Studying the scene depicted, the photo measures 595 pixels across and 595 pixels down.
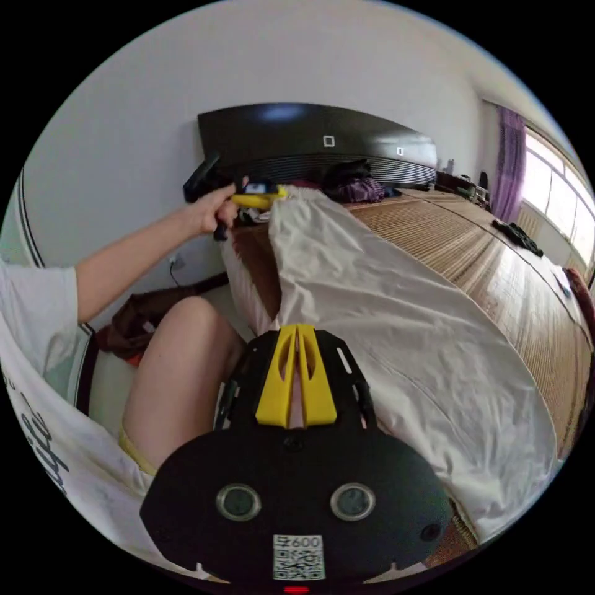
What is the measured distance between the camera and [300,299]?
20.94 inches

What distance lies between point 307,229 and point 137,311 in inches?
103.64

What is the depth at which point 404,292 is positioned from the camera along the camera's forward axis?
516mm

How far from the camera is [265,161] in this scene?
1454 mm

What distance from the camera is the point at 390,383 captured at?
34.2 centimetres

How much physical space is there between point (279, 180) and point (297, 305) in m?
1.770

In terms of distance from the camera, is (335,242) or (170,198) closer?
(335,242)

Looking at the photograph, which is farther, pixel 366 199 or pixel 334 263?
pixel 366 199

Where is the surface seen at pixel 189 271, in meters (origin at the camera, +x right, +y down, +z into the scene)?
(-1.414, -0.477, 2.114)

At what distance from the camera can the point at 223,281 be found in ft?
7.868

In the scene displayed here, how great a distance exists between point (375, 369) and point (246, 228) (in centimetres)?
107.7

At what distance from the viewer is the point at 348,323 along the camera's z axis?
0.466 meters

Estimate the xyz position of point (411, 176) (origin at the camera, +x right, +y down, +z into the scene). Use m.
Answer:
(2.044, -2.249, 2.148)

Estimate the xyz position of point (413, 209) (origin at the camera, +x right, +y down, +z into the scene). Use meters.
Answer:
(1.020, -0.825, 1.166)

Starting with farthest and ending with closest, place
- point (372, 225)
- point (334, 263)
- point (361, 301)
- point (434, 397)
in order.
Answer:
1. point (372, 225)
2. point (334, 263)
3. point (361, 301)
4. point (434, 397)

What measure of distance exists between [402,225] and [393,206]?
0.447m

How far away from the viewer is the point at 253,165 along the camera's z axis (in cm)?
143.6

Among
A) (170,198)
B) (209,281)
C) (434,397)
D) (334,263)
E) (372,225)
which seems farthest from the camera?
(209,281)

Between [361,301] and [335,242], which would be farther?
[335,242]

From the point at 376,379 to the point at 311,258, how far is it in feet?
1.579

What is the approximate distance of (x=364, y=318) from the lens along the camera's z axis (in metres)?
0.471

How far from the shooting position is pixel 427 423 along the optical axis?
26.4 centimetres

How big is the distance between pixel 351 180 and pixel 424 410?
5.662ft
